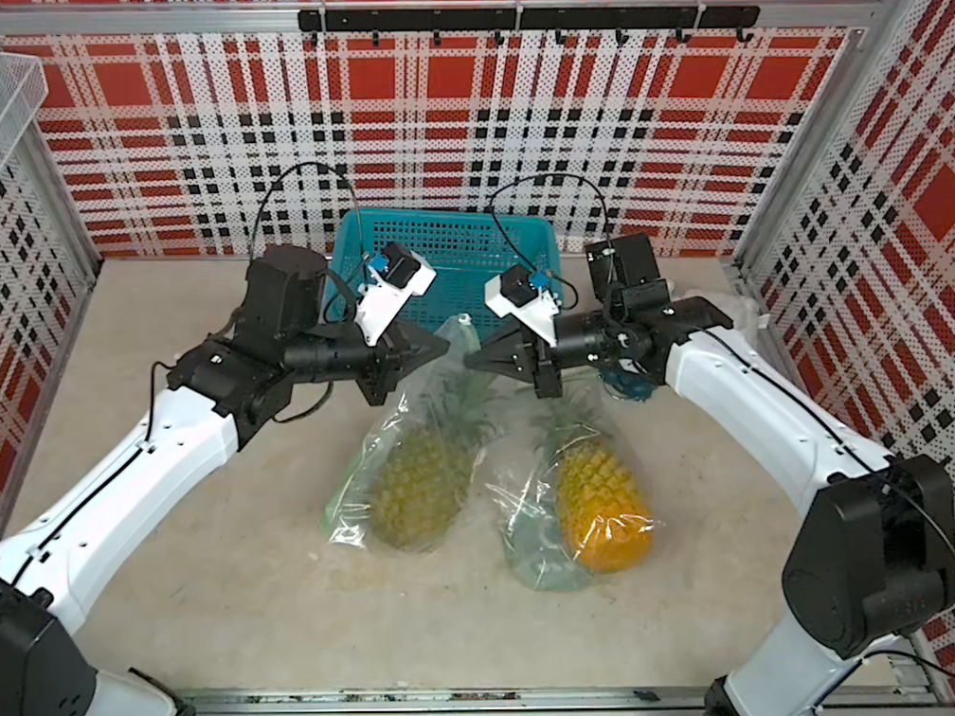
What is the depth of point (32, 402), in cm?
110.5
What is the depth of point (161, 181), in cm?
114.9
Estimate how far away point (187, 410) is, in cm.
52.7
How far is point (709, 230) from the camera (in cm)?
123.0
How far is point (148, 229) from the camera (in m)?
1.23
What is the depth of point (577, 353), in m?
0.72
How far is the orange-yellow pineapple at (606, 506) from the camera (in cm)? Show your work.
Endpoints: (585, 442), (628, 570)
True size ≈ 16.2 cm
Apparent size = √((628 - 585)² + (570 - 442)²) = 135 px
Focal length ≈ 690 px
Depth = focal length × true size / apparent size = 690 × 16.2 / 135 = 82.8 cm
